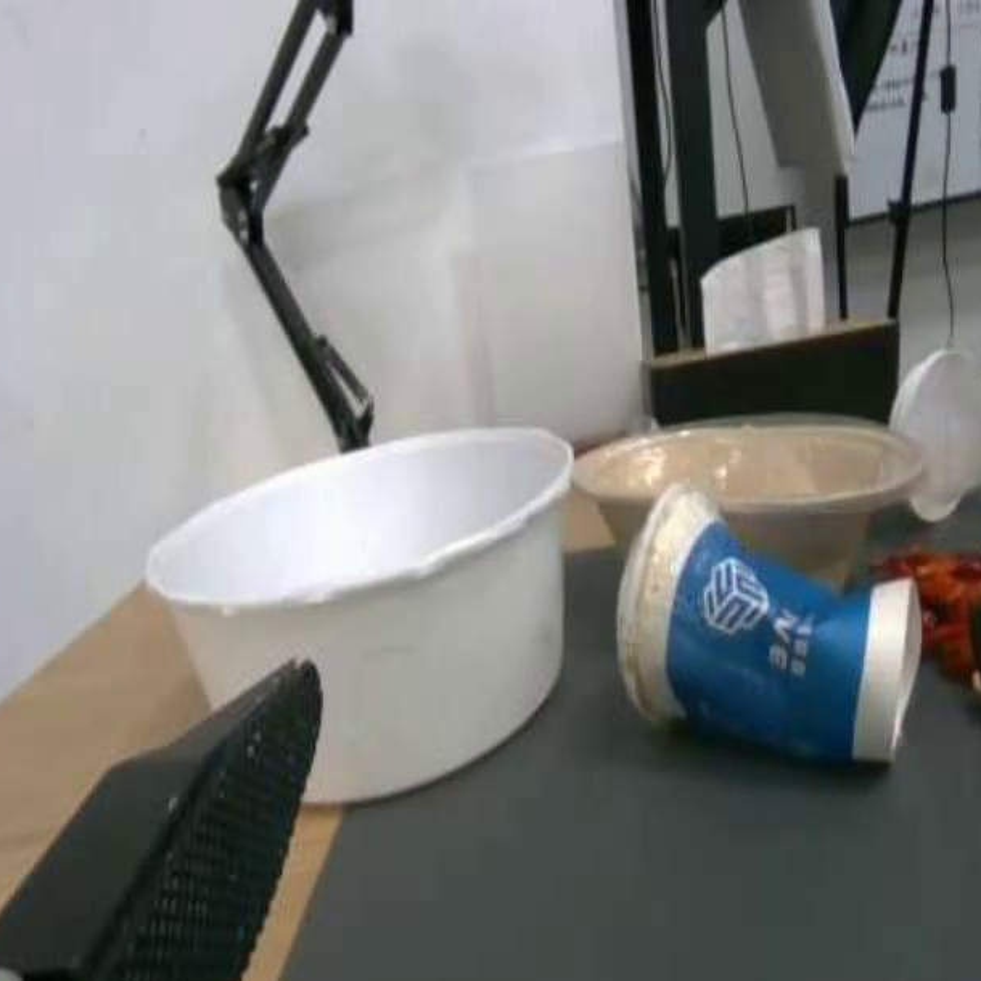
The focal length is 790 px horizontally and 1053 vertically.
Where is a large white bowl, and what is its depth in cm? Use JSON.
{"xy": [454, 584], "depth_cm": 34.6}
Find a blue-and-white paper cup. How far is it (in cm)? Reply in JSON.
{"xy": [743, 648], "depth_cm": 32.4}
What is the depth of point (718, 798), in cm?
33.4
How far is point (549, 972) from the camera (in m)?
0.278
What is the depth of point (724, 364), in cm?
71.2
